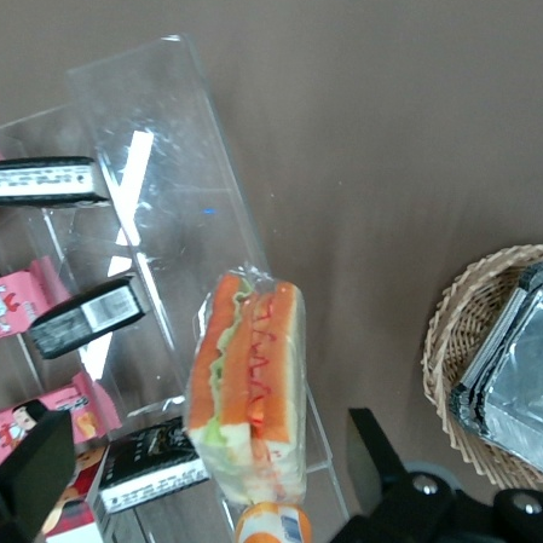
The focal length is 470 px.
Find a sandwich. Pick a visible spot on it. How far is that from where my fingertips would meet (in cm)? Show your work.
Where the fingertips would meet: pixel (214, 413), depth ≈ 15.5 cm
Sandwich: pixel (247, 380), depth ≈ 21.0 cm
Forward = object depth - fingertip depth = 21.0 - 15.5 = 5.5 cm
Right of the fingertips ≈ 1.1 cm
Down from the fingertips ≈ 0.4 cm
Distance = sqrt(forward^2 + right^2 + down^2) = sqrt(5.5^2 + 1.1^2 + 0.4^2) = 5.6 cm
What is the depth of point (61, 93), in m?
0.420
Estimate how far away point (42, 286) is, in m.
0.380
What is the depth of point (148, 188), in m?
0.286
